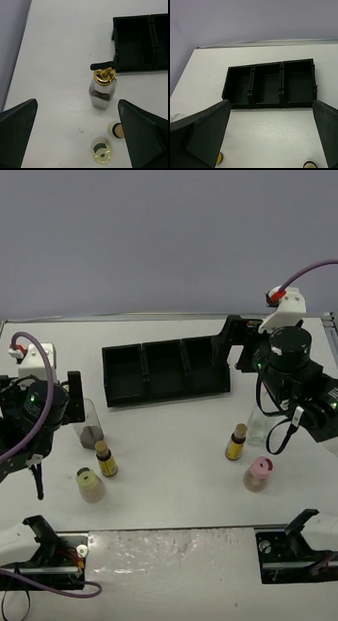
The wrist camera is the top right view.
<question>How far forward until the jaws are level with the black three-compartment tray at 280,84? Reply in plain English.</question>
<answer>Along the tool axis, the black three-compartment tray at 280,84 sits beyond the tool tip by 0.250 metres.</answer>
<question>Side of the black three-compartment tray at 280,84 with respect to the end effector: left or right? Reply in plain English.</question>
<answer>Horizontally, the black three-compartment tray at 280,84 is offset from the gripper to the right.</answer>
